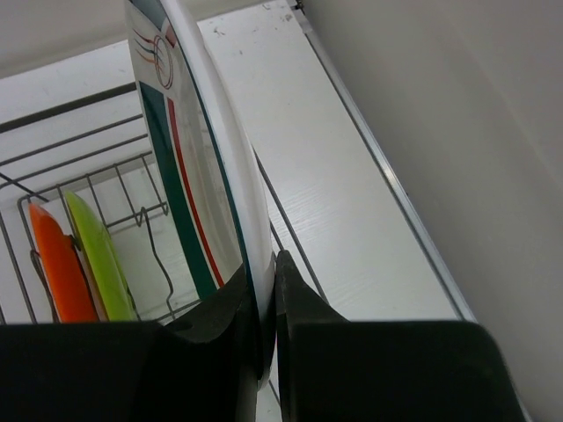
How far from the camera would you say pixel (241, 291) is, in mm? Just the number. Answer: 98
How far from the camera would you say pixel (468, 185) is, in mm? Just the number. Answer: 385
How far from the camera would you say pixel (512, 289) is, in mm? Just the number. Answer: 386
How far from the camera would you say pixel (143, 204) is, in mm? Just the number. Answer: 389
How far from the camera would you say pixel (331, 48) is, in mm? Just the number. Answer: 483
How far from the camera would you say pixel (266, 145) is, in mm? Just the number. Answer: 425
